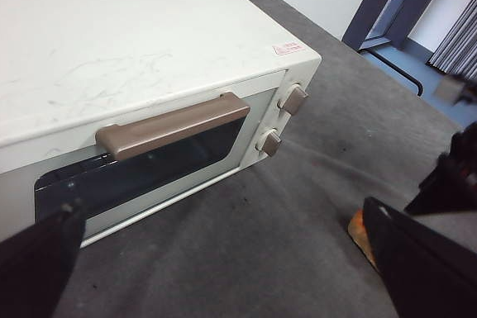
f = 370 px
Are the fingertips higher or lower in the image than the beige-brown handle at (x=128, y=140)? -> Lower.
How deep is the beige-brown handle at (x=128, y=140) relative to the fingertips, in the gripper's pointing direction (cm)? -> 14 cm.
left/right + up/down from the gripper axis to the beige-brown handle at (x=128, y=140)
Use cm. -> Left by 7 cm and down by 4 cm.
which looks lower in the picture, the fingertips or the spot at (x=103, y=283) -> The spot at (x=103, y=283).
